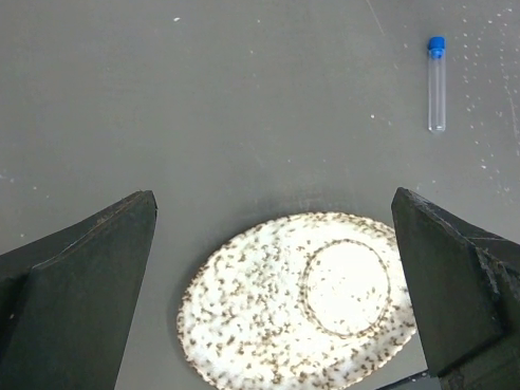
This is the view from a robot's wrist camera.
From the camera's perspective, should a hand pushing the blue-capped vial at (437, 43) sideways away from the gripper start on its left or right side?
left

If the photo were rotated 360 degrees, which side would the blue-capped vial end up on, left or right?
right

